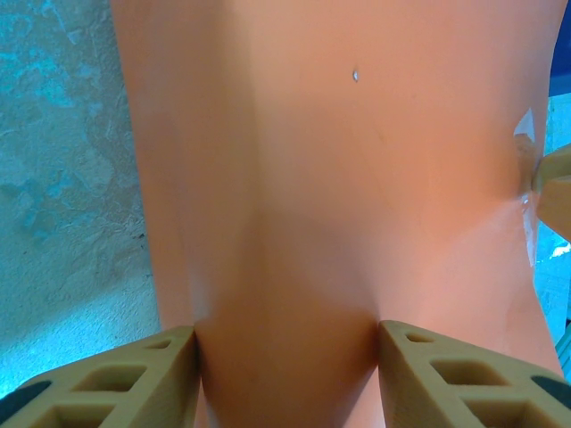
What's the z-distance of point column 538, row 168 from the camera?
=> It's roughly 14.3cm from the lens.
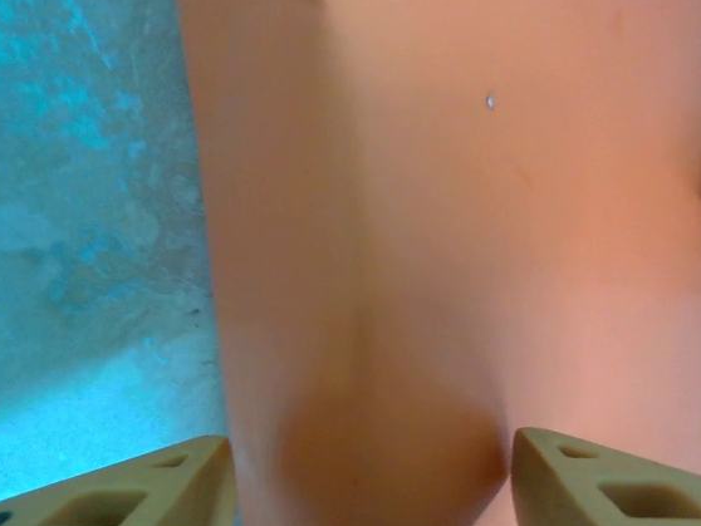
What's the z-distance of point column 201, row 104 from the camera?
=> It's roughly 12.0cm from the lens.
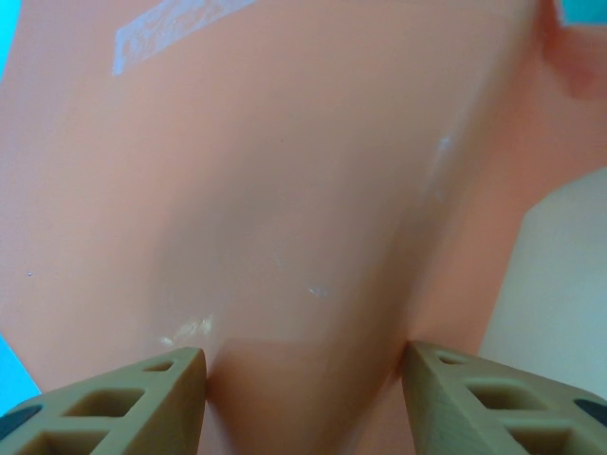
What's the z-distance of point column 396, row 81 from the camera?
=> It's roughly 7.7cm from the lens.
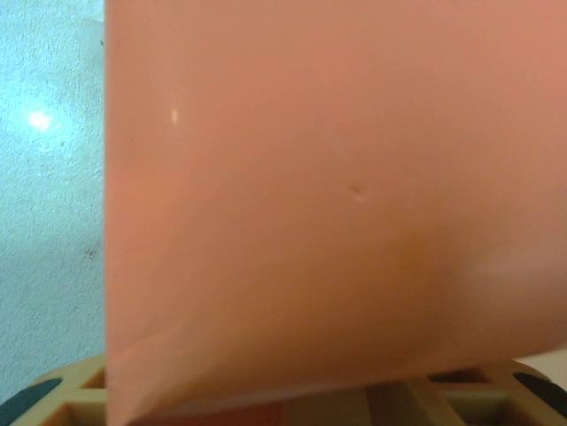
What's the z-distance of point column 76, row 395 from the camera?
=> It's roughly 6.0cm from the lens.
